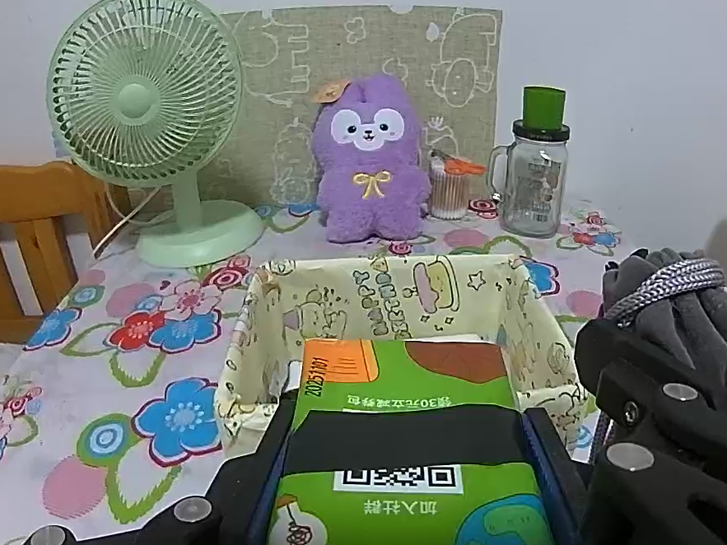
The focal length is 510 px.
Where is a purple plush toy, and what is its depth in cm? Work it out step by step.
Position in the image: (370, 170)
Opposite edges: (316, 164), (419, 155)
Apparent size = √((419 - 316)² + (164 - 155)²) = 103 px
True size ≈ 12.8 cm
Depth = focal length · true size / apparent size = 510 · 12.8 / 103 = 63.4 cm
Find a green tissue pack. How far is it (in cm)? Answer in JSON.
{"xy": [403, 466], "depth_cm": 9.0}
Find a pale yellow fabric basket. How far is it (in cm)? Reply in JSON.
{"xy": [321, 301], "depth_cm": 36.7}
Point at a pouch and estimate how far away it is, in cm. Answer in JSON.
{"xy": [700, 318], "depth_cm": 10.9}
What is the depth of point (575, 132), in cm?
70.9
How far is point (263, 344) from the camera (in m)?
0.32
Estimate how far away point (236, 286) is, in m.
0.52
